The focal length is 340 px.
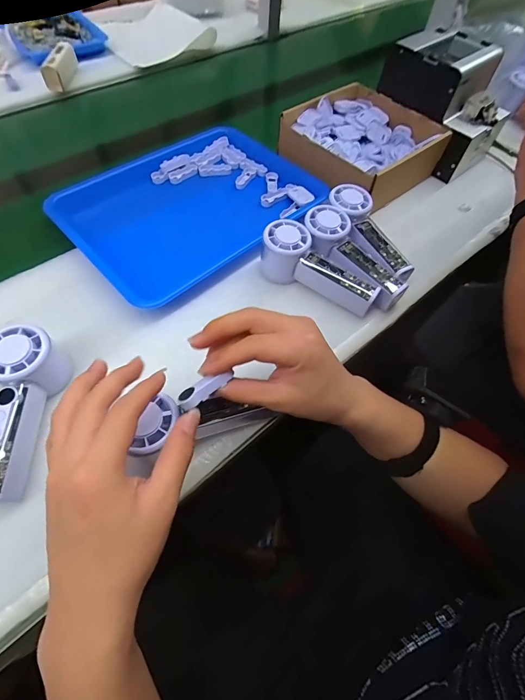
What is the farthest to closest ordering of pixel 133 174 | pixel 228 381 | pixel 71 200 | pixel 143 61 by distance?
pixel 143 61 → pixel 133 174 → pixel 71 200 → pixel 228 381

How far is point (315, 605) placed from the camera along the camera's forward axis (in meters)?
0.406

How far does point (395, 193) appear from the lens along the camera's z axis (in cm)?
58.7

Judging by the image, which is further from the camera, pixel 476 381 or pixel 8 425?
pixel 476 381

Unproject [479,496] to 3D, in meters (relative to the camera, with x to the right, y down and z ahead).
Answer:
(0.216, 0.145, 0.341)

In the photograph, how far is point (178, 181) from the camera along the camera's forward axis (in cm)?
54.1

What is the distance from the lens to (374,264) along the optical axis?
422 mm

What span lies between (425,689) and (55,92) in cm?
102.6

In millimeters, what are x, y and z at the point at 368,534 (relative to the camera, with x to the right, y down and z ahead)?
(160, 279, 518)

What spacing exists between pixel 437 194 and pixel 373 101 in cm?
20.0

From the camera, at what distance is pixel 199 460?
1.060 feet

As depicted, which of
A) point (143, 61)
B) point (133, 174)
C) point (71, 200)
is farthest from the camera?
point (143, 61)

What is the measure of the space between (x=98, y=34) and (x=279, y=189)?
24.21 inches

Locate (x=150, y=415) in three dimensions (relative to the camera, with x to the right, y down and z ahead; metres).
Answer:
(-0.093, 0.054, 0.286)

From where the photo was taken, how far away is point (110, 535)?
7.80 inches

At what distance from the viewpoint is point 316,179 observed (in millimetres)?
527

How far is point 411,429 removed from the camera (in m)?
0.330

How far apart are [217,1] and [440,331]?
103.1 cm

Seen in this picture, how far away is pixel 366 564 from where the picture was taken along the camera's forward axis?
0.514 meters

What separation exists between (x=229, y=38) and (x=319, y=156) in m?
0.571

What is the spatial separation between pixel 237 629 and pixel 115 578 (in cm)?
27.1

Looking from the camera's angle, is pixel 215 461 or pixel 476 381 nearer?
pixel 215 461

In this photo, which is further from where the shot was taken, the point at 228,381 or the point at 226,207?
the point at 226,207
